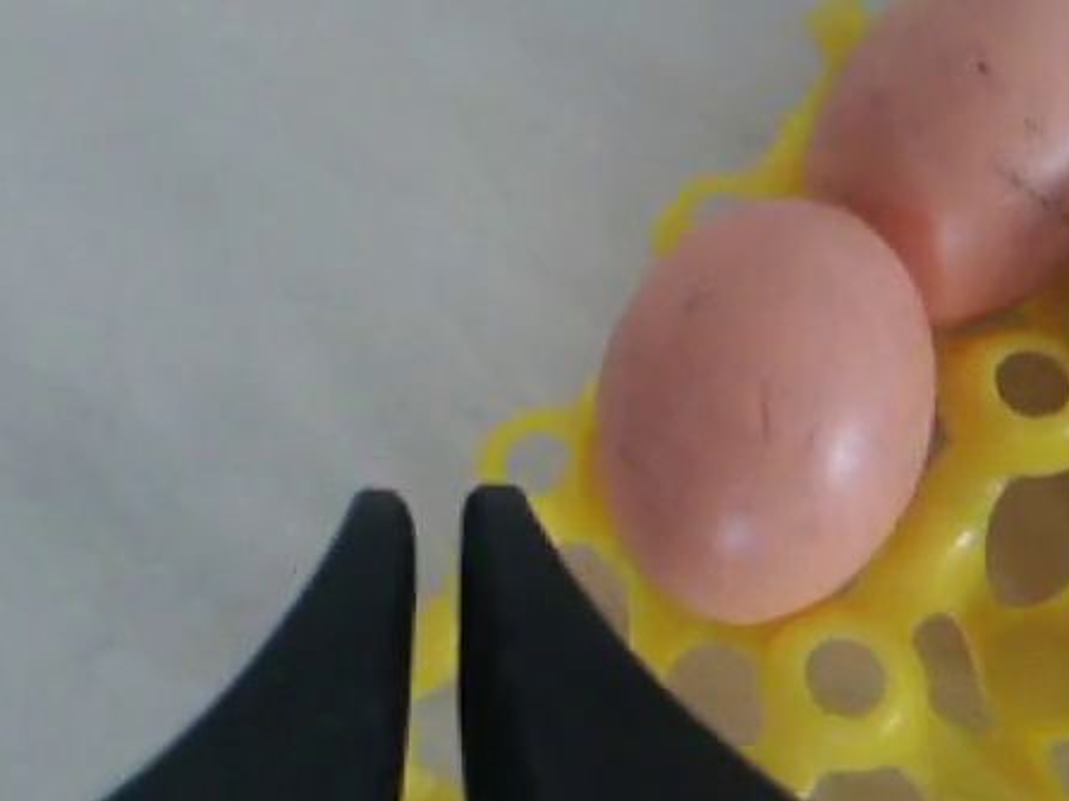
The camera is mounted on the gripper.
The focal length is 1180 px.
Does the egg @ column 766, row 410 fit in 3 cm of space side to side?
No

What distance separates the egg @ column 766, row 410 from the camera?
In camera coordinates, the egg @ column 766, row 410 has a depth of 14.4 cm.

